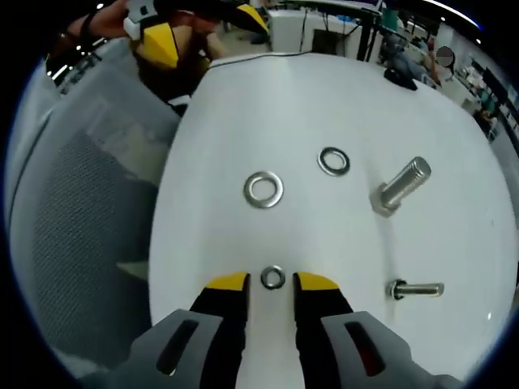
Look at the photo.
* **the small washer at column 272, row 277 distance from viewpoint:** 5 in
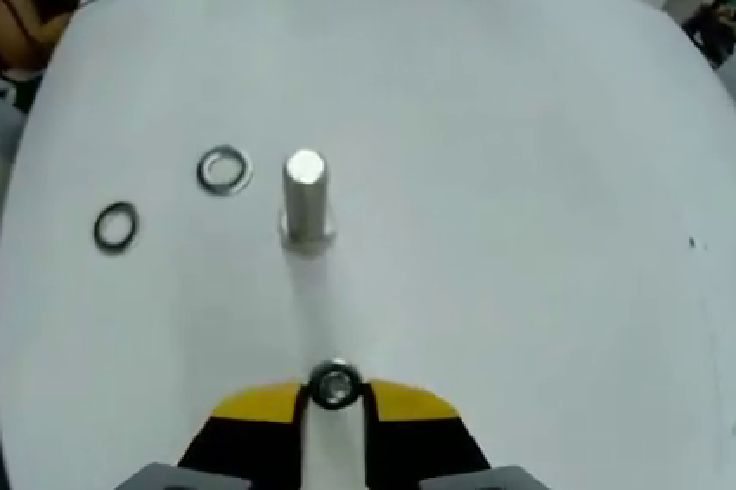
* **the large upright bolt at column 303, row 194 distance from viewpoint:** 6 in
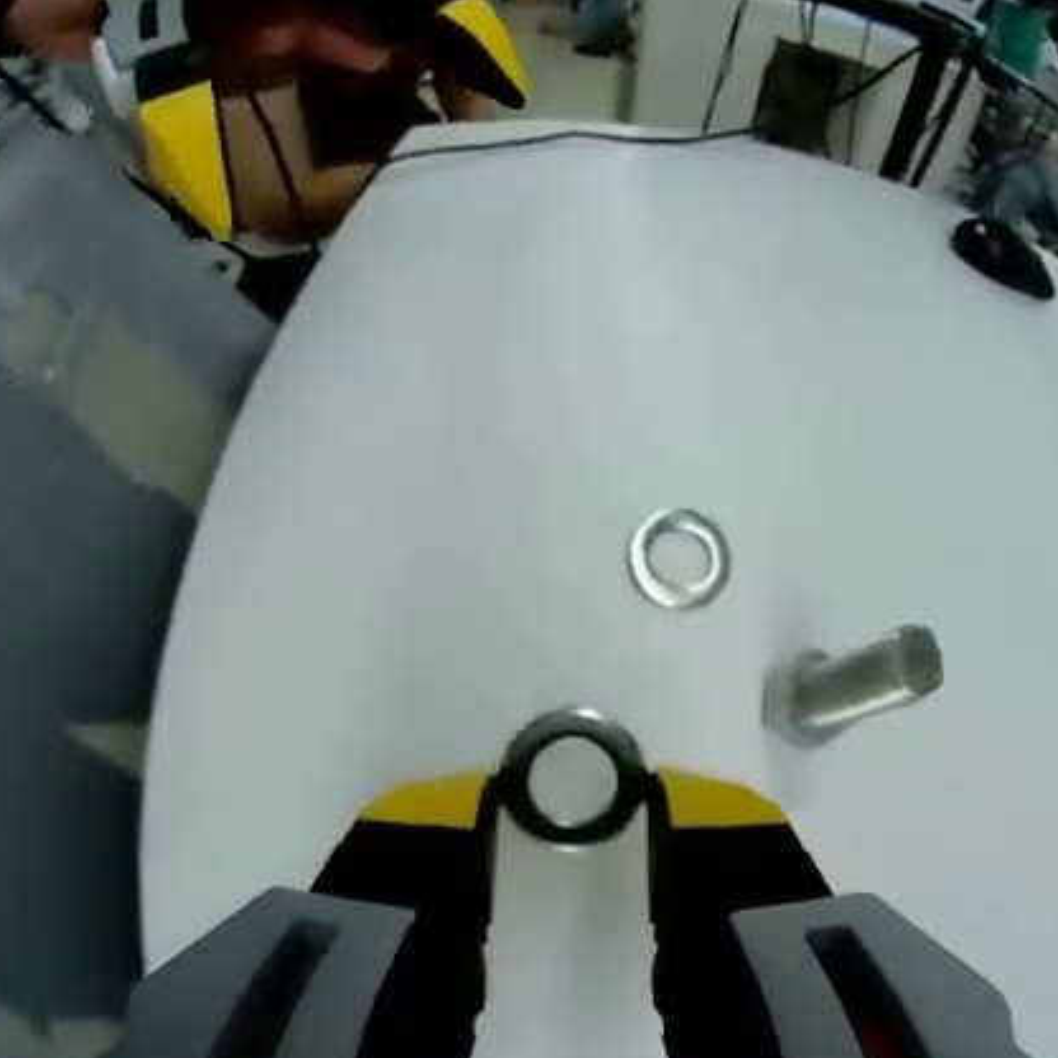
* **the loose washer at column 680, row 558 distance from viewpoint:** 7 in
